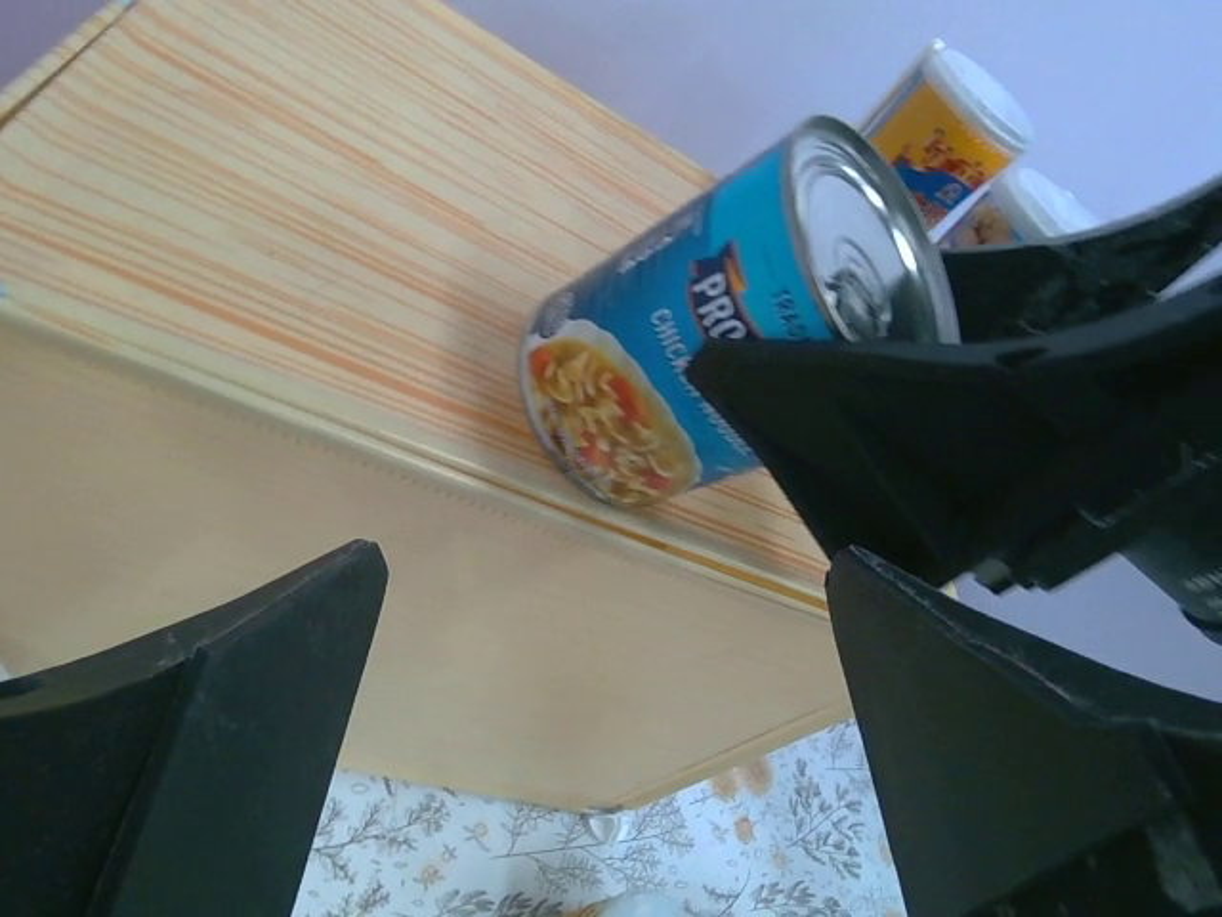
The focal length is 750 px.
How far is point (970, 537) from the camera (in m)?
0.158
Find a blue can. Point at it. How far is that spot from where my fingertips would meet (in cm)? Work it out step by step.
Where the fingertips would meet: at (598, 563), depth ~ 14.9 cm
Blue can: at (808, 247), depth ~ 17.0 cm
Forward = object depth - fingertip depth = 17.0 - 14.9 = 2.1 cm
Right of the fingertips ~ 4.8 cm
Down from the fingertips ~ -7.0 cm
Distance = sqrt(forward**2 + right**2 + down**2) = sqrt(2.1**2 + 4.8**2 + (-7.0)**2) = 8.7 cm
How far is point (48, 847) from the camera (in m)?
0.068
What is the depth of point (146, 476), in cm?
22.8
